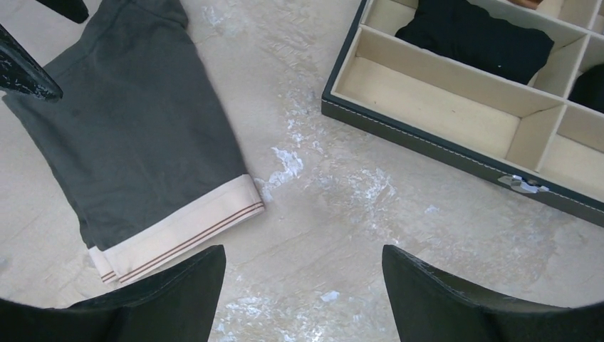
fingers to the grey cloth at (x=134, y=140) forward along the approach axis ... 0.154 m
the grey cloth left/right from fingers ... left by 0.158 m
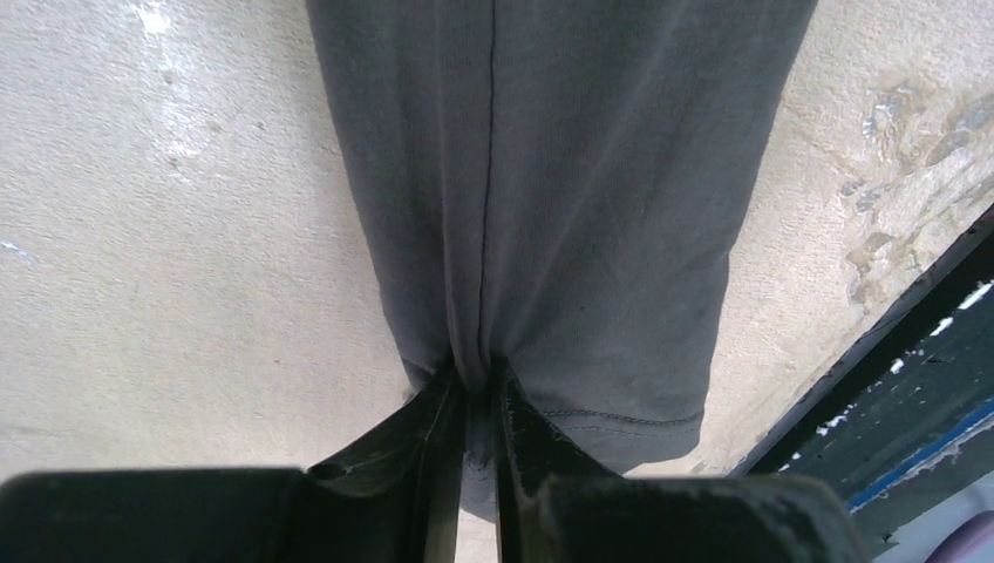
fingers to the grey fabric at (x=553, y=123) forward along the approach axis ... 0.014 m
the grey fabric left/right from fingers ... right by 0.018 m
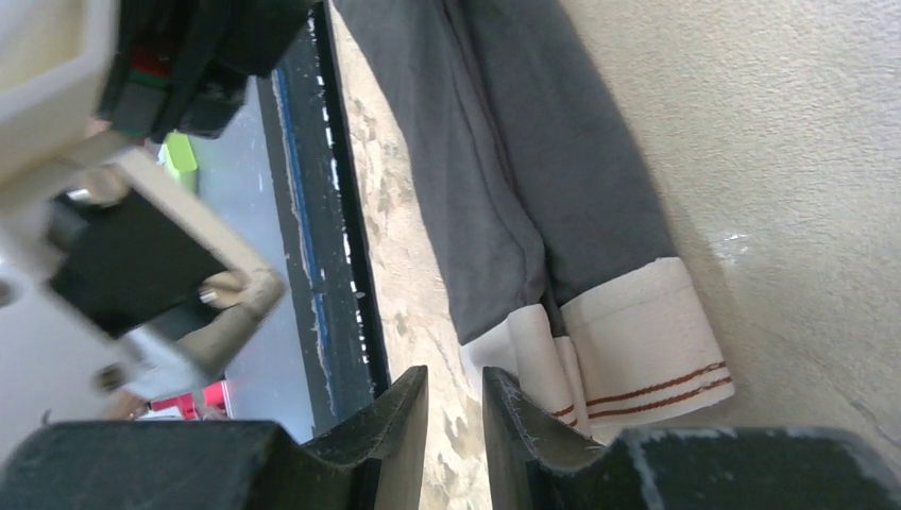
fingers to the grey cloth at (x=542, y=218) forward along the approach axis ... 0.036 m
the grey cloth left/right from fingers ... right by 0.030 m
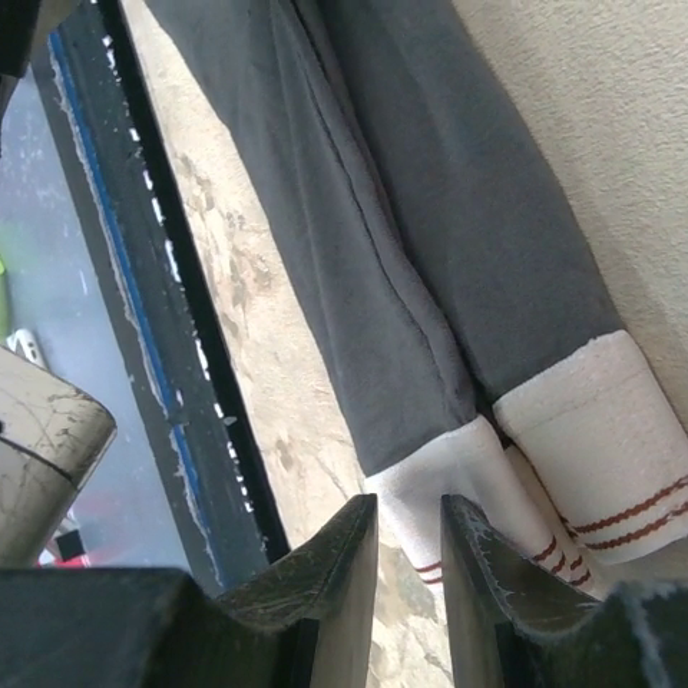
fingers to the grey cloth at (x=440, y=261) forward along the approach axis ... 0.031 m
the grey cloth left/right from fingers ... right by 0.008 m
